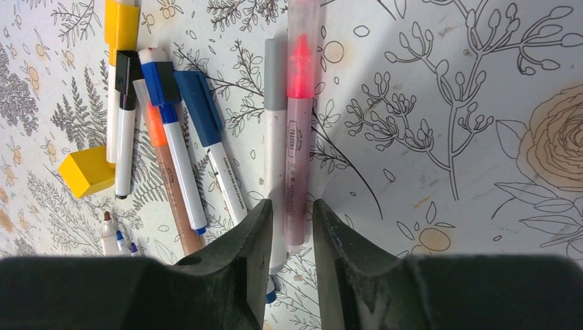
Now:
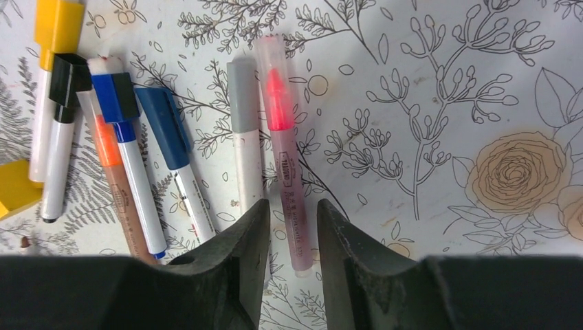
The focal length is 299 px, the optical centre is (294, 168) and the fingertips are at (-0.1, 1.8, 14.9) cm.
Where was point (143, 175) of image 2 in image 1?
[185, 155]
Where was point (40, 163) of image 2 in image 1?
[112, 147]
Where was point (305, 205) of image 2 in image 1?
[329, 183]
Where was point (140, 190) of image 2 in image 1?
[183, 168]
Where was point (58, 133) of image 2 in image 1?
[122, 119]
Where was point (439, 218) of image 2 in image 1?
[485, 198]
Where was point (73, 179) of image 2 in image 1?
[137, 161]
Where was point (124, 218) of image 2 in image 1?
[170, 194]
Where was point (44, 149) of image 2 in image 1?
[114, 134]
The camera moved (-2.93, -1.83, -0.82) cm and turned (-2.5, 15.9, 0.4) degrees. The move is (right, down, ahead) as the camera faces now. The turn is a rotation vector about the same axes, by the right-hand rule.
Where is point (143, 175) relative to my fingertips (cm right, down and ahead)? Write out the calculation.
In image 1: (185, 155)
Lens distortion: small
Without the rotation = (185, 155) rotated by (2.5, -15.9, -0.4) degrees = (77, 140)
Disparity in x = 77 - 143 = -66 px
Pixels from centre = 77 - 294 = -217 px
Depth = (focal length * move right - pixels from centre * move ahead) / disparity = (299 * (-2.93) - (-217) * (-0.82)) / (-66) = (-876.07 - 177.94) / (-66) = -1054.01 / (-66) = 16.0 cm
Right of the camera = (x - centre x) * depth / focal length = (143 - 294) * 16.0 / 299 = -8.1 cm
Down from the camera = (y - centre y) * depth / focal length = (175 - 168) * 16.0 / 299 = 0.4 cm
From the fingertips = (right, down, depth) - fingertips = (-8.1, 0.4, 16.0) - (-0.1, 1.8, 14.9) = (-8.0, -1.4, 1.1) cm
Between the fingers? no
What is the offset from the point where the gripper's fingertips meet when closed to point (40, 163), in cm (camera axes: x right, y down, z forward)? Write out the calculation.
In image 1: (112, 147)
Lens distortion: small
Without the rotation = (112, 147) rotated by (2.5, -15.9, -0.4) degrees = (-31, 129)
Disparity in x = -31 - 40 = -71 px
Pixels from centre = -31 - 294 = -325 px
Depth = (focal length * move right - pixels from centre * move ahead) / disparity = (299 * (-2.93) - (-325) * (-0.82)) / (-71) = (-876.07 - 266.5) / (-71) = -1142.57 / (-71) = 16.1 cm
Right of the camera ~ -13.9 cm
Down from the camera ~ -0.2 cm
From the fingertips = (right, down, depth) - fingertips = (-13.9, -0.2, 16.1) - (-0.1, 1.8, 14.9) = (-13.8, -2.0, 1.2) cm
Between the fingers? no
